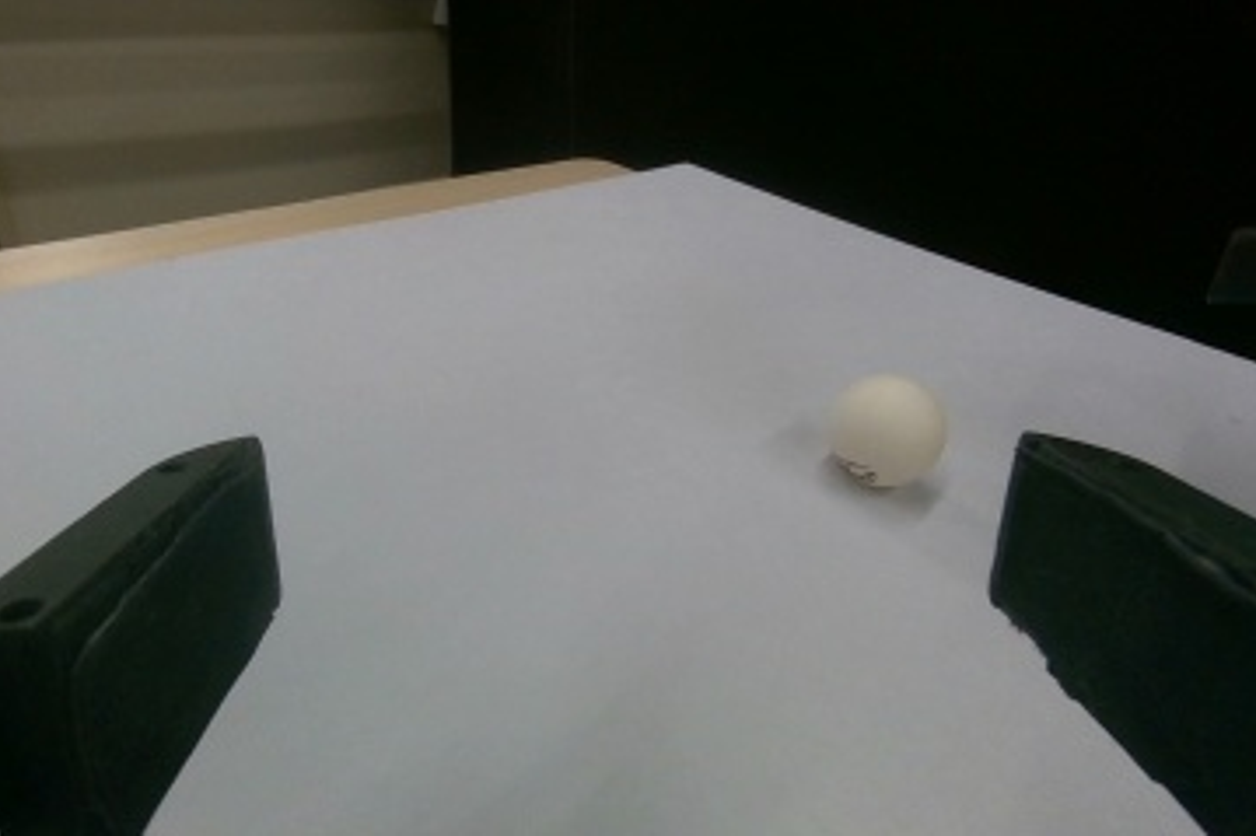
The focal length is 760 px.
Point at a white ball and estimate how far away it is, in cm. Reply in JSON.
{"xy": [886, 424], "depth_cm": 25.4}
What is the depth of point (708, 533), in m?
0.25
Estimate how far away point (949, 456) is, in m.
0.30
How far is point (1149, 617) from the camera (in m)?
0.07
